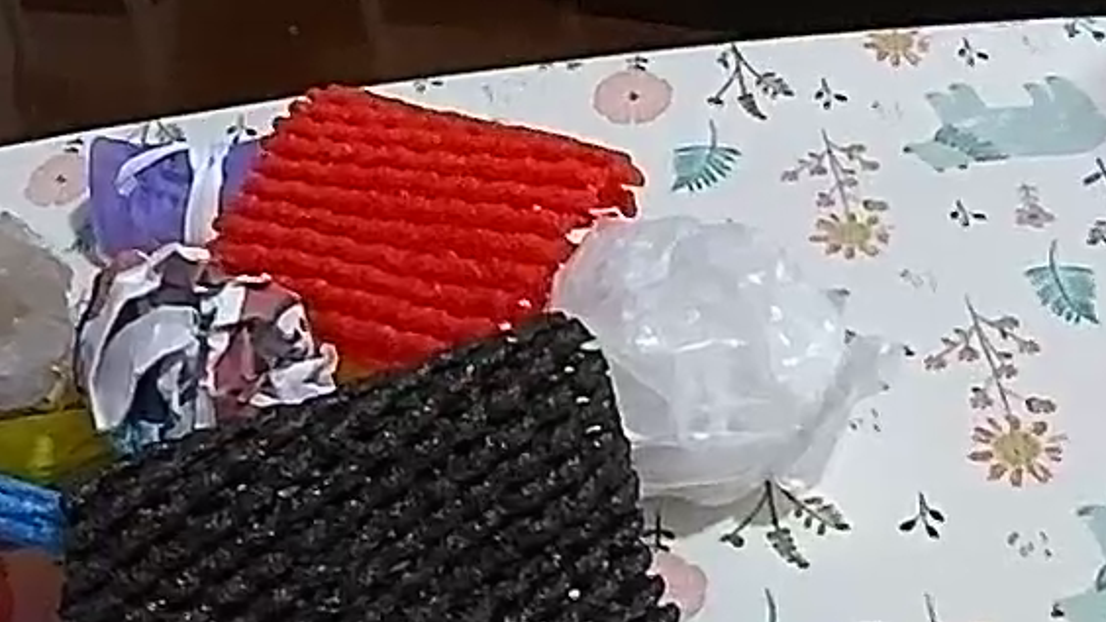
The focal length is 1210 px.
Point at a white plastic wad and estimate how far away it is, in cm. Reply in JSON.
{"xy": [710, 352], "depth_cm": 21.5}
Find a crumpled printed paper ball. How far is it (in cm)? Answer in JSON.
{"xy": [201, 344], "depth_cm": 20.7}
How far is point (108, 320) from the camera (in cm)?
20.7
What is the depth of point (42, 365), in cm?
20.9
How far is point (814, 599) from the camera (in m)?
0.213
